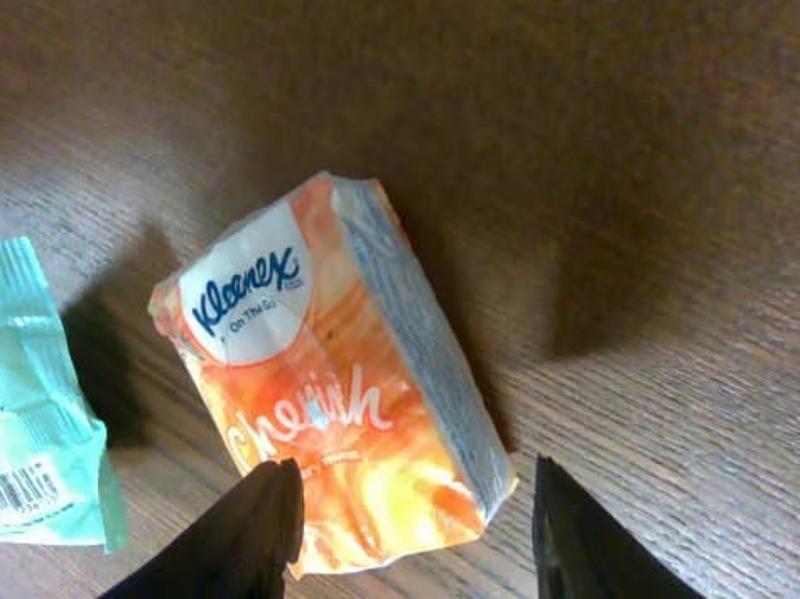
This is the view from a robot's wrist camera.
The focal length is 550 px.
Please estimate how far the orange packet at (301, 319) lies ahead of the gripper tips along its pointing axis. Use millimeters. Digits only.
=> 17
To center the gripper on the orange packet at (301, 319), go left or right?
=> left
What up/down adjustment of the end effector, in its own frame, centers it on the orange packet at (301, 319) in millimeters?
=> 25 up
